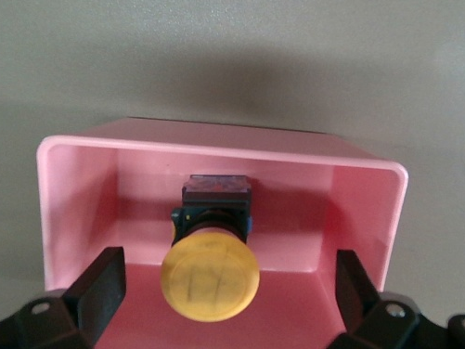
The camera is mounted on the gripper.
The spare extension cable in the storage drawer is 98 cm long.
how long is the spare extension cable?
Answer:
98 cm
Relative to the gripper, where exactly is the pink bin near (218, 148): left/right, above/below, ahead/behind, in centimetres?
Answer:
0.4 cm to the left, 5.4 cm up and 2.0 cm back.
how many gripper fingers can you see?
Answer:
two
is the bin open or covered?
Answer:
open
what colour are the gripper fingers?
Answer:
black
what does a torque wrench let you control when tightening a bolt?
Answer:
the torque applied
